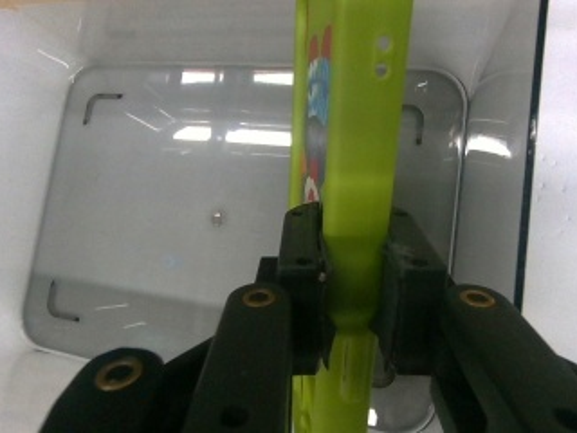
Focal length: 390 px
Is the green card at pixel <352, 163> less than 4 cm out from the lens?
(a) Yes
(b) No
b
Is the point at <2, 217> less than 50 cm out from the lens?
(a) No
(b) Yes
b
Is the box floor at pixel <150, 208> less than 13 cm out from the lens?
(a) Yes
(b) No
b
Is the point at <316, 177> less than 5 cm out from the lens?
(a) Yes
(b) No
b
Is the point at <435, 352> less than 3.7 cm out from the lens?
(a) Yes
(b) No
b
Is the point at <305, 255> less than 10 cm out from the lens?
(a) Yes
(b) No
a
